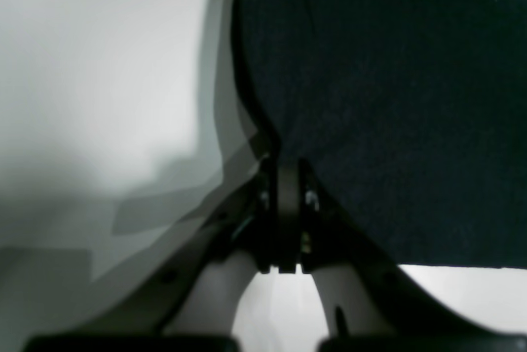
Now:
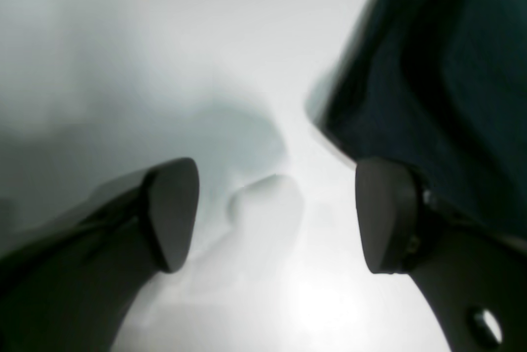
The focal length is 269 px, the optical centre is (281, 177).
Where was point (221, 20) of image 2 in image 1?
out of view
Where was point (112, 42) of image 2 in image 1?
out of view
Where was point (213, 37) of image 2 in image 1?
out of view
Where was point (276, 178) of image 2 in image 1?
out of view
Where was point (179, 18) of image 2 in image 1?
out of view
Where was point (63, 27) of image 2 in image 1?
out of view
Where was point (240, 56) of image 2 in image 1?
out of view
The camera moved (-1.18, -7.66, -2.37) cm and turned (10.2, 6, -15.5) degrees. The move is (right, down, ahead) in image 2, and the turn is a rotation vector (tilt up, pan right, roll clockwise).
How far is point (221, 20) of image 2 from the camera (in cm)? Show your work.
Match in image 1: out of view, so can't triangulate
Depth by eye ≈ 14.5 cm
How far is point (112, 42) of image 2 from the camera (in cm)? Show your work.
Match in image 1: out of view, so can't triangulate
Depth by eye ≈ 12.5 cm
